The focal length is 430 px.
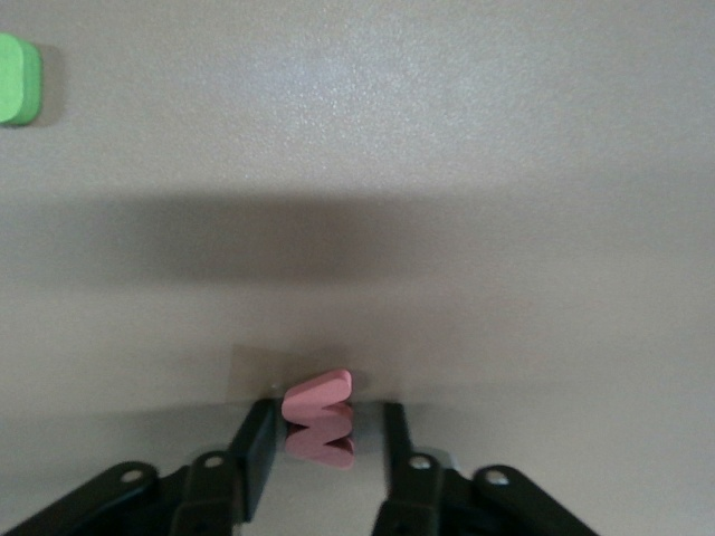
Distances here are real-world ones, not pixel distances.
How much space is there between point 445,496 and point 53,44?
16.7cm

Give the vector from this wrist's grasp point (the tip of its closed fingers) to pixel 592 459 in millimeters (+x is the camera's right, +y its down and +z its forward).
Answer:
(100, 14, 2)

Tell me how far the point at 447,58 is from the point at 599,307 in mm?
100

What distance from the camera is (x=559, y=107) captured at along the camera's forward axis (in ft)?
0.451

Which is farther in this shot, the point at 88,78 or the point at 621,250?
the point at 621,250

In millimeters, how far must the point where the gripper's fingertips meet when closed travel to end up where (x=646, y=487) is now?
127

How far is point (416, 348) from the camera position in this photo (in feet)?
0.499

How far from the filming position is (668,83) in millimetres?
138

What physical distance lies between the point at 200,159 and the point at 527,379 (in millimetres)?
136

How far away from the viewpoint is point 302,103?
0.437 feet

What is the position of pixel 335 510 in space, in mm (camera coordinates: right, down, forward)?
(-9, 92, 164)

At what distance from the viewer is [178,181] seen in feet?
0.446

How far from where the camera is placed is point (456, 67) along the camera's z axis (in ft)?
0.437

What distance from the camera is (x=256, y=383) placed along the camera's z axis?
0.497ft

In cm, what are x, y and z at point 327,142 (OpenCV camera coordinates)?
(-1.0, -4.0, 13.6)

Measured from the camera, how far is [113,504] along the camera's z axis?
0.099 metres

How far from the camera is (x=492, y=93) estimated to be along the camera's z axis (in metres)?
0.136

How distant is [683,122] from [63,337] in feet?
0.716

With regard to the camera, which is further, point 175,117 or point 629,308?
point 629,308

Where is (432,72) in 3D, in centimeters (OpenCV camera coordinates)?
(2.2, -6.1, 13.3)

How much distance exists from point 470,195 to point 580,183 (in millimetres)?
37

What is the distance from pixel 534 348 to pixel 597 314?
25 millimetres

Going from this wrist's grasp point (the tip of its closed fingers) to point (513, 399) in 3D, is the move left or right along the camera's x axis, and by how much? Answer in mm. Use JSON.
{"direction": "right", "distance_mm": 67}

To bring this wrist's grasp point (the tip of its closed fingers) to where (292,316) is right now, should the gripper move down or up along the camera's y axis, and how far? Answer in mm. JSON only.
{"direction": "up", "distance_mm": 44}
